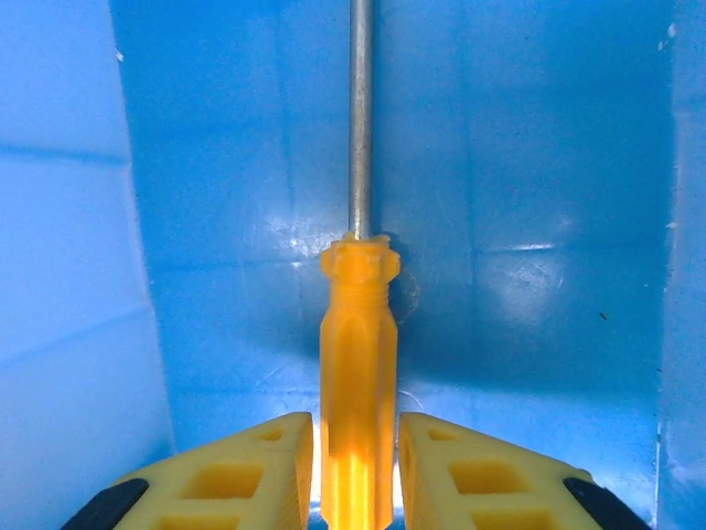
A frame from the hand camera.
> Camera frame question: should the TCP go up or down to point at the screwdriver @ (x=357, y=331)?
Up
